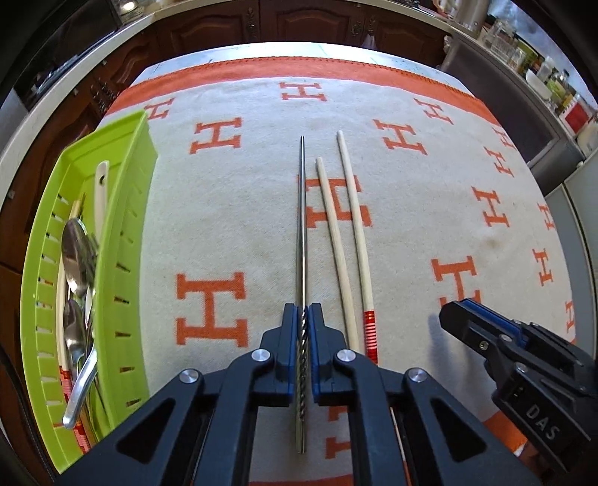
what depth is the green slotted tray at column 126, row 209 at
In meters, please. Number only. 0.118
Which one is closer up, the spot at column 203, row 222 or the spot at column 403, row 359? spot at column 403, row 359
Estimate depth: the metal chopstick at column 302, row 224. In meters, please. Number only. 0.149
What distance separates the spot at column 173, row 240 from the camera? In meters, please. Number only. 0.142
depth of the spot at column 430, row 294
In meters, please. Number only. 0.138
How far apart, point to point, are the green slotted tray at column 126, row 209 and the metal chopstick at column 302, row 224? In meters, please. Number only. 0.119
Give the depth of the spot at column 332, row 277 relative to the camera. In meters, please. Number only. 0.139
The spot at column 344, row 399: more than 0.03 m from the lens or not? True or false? True
